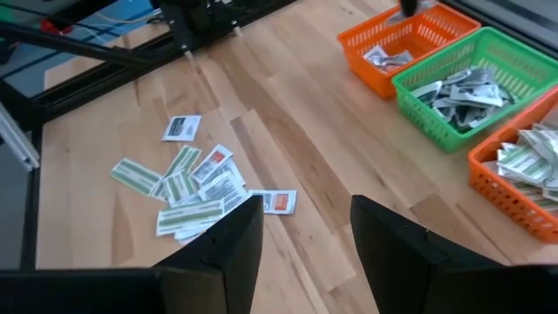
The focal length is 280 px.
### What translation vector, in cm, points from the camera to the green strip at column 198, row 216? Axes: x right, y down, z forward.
(-10.8, 7.5, 35.5)

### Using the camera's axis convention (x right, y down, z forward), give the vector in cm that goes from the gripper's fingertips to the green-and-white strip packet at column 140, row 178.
(-22.1, 1.2, 30.4)

